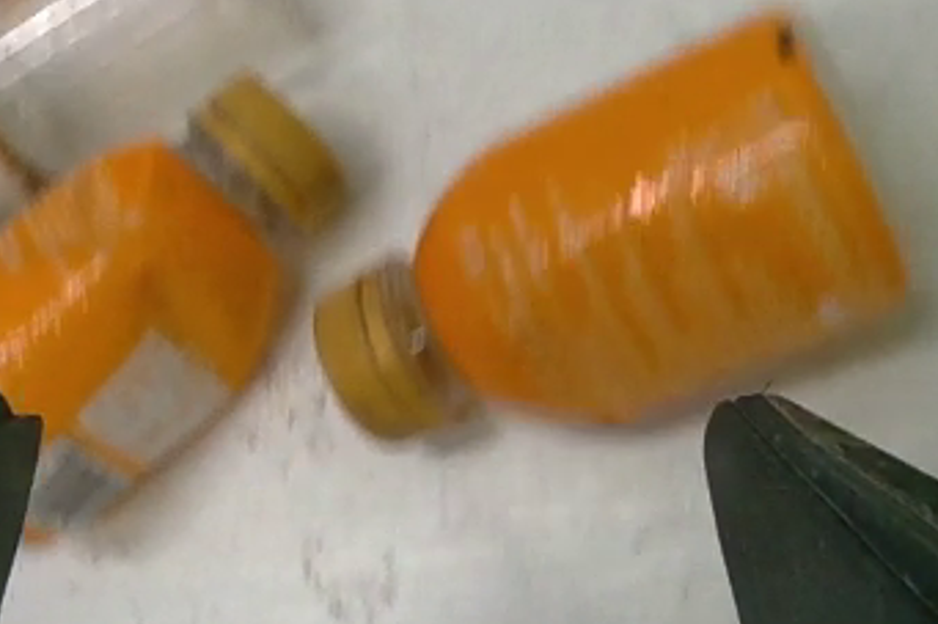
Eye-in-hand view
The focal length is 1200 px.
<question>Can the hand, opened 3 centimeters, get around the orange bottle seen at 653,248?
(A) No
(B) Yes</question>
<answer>A</answer>
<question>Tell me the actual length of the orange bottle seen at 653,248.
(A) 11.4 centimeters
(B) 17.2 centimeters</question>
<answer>A</answer>
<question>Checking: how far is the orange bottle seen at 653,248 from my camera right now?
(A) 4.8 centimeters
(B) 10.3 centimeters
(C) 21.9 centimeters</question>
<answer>C</answer>
